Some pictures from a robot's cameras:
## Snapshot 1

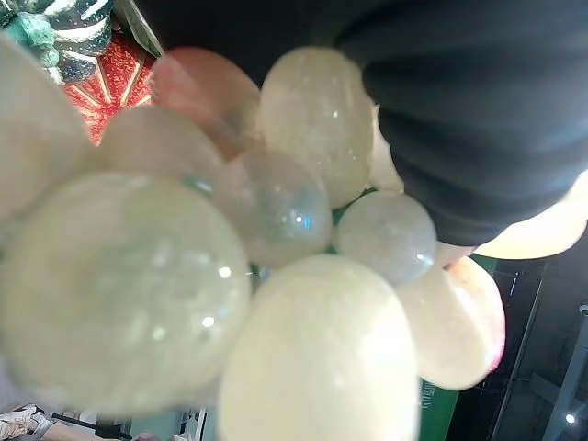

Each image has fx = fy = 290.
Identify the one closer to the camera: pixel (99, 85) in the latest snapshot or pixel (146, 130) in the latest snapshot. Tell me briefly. Pixel (146, 130) in the latest snapshot is in front.
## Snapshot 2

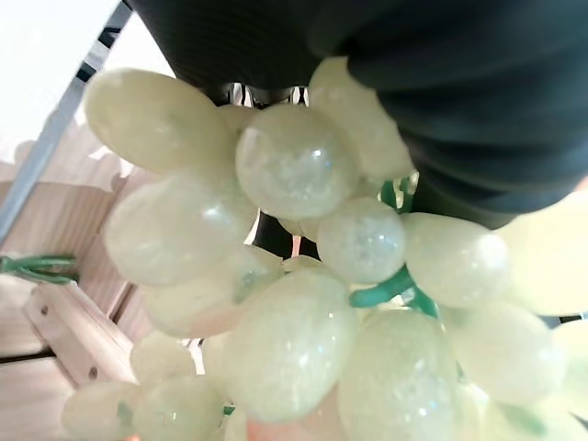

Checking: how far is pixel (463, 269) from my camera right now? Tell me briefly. Roughly 6.4 cm.
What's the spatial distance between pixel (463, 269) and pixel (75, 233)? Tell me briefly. Around 26.8 cm, point to point.
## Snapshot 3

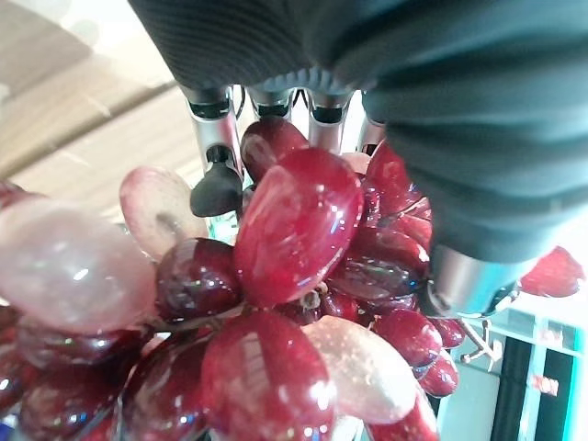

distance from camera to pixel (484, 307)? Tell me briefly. I'd estimate 7.6 cm.
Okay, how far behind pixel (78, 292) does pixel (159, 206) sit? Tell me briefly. About 6.0 cm.
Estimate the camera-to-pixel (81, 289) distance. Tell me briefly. Maybe 6.9 cm.
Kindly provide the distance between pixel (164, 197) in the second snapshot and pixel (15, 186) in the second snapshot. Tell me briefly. Just about 19.4 cm.
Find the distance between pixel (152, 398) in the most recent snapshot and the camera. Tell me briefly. That's 6.9 cm.
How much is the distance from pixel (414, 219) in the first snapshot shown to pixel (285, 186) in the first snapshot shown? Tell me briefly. That's roughly 2.9 cm.
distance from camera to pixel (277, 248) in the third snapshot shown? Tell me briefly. Pixel (277, 248) in the third snapshot shown sits about 7.0 cm away.
